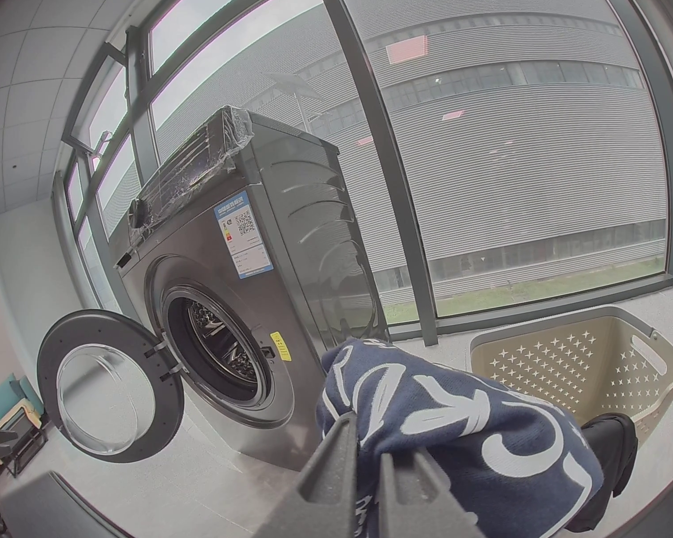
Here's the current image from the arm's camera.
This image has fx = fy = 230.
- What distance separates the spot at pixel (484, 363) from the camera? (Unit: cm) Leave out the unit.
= 39
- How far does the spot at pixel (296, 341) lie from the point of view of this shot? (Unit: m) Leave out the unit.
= 0.34
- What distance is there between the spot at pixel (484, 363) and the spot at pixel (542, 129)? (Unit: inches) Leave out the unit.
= 38
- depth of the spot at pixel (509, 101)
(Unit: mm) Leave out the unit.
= 653
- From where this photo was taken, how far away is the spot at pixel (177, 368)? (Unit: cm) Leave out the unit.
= 55
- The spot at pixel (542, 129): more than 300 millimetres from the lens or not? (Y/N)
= Y
